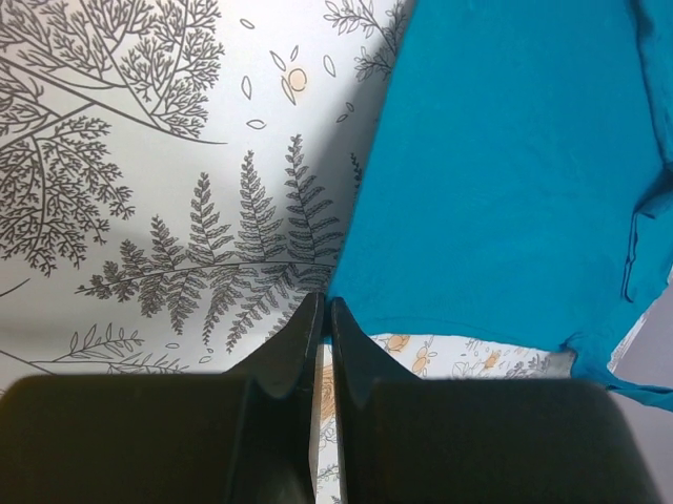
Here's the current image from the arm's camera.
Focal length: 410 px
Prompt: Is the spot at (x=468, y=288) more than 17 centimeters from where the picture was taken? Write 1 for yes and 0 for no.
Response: 1

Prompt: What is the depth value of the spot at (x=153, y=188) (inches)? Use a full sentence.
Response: In camera coordinates, the spot at (x=153, y=188) has a depth of 5.1 inches.

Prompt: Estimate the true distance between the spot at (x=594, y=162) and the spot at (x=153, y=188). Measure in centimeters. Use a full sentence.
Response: The vector from the spot at (x=594, y=162) to the spot at (x=153, y=188) has a length of 30.3 centimeters.

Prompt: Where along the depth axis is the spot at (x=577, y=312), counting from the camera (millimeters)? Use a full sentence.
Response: Looking through the camera, the spot at (x=577, y=312) is about 404 millimeters away.

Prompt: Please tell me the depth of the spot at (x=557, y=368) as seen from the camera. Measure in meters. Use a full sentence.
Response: The estimated depth of the spot at (x=557, y=368) from the camera is 0.445 meters.

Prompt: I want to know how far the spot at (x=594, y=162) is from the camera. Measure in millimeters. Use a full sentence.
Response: The spot at (x=594, y=162) lies at roughly 296 millimeters from the camera.

